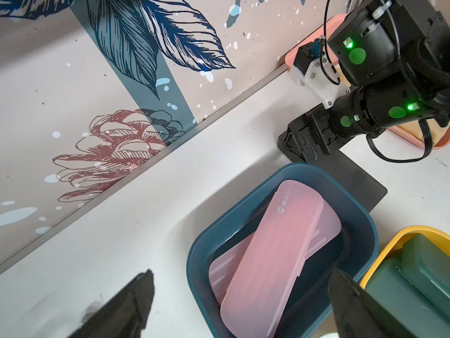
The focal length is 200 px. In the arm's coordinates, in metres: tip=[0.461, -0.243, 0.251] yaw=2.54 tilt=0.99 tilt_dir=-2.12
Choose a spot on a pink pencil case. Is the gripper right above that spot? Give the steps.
Pink pencil case: pixel (274, 257)
Spot straight below the gripper: (254, 284)
Offset right in the picture ~ 0.030 m
Offset up in the picture ~ 0.032 m
Picture right, in the arm's axes = (cos(yaw), sin(yaw)) = (cos(2.54), sin(2.54)) = (-0.824, 0.566)
Picture up, in the arm's axes = (-sin(yaw), cos(yaw)) = (-0.566, -0.824)
Move = offset right * picture right + offset up * picture up = 0.030 * (-0.824, 0.566) + 0.032 * (-0.566, -0.824) = (-0.043, -0.009) m
Target = tip + move = (0.461, -0.243) + (-0.043, -0.009) = (0.418, -0.252) m
Length of the move = sqrt((-0.043)**2 + (-0.009)**2) = 0.044 m
Lined up (within 0.02 m)? 0.044 >= 0.02, so no
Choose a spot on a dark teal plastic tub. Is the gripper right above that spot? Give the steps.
Dark teal plastic tub: pixel (349, 252)
Spot straight below the gripper: (254, 284)
Offset right in the picture ~ 0.148 m
Offset up in the picture ~ 0.039 m
Picture right, in the arm's axes = (cos(yaw), sin(yaw)) = (cos(2.54), sin(2.54)) = (-0.824, 0.566)
Picture up, in the arm's axes = (-sin(yaw), cos(yaw)) = (-0.566, -0.824)
Move = offset right * picture right + offset up * picture up = 0.148 * (-0.824, 0.566) + 0.039 * (-0.566, -0.824) = (-0.144, 0.052) m
Target = tip + move = (0.461, -0.243) + (-0.144, 0.052) = (0.317, -0.191) m
Length of the move = sqrt((-0.144)**2 + 0.052**2) = 0.153 m
Lined up (within 0.02 m)? 0.153 >= 0.02, so no
